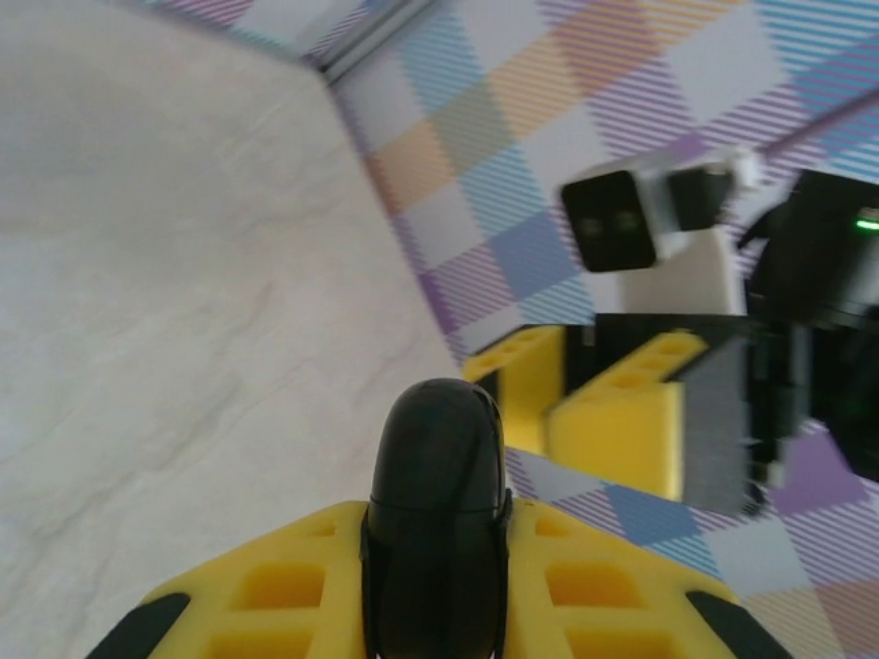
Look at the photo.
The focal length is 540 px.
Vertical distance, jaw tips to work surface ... 0.242 m
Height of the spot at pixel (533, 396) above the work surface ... 0.220 m
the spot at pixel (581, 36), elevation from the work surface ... 0.277 m
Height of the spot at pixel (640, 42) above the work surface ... 0.325 m
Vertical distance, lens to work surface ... 0.298 m
